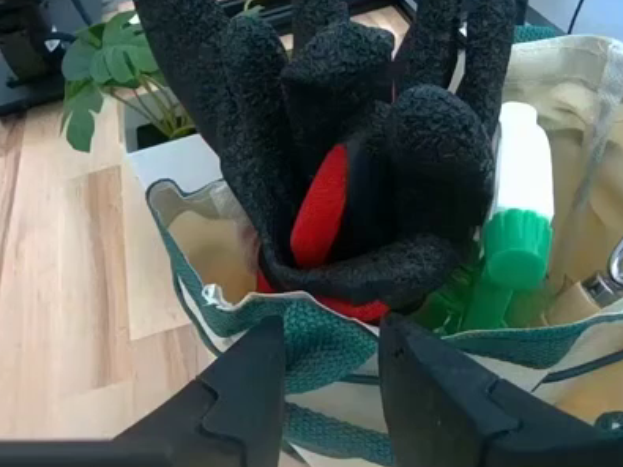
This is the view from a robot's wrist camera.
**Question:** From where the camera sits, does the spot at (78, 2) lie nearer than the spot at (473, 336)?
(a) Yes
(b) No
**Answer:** b

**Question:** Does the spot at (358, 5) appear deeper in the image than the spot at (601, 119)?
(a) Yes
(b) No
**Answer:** a

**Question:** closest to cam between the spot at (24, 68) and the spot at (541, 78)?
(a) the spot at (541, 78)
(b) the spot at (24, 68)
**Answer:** a

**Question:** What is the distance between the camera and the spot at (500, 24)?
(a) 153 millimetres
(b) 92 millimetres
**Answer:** a

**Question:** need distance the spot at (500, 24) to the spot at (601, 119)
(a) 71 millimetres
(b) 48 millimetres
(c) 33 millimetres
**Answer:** a

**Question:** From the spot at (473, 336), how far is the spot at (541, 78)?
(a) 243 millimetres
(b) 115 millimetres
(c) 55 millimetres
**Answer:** b

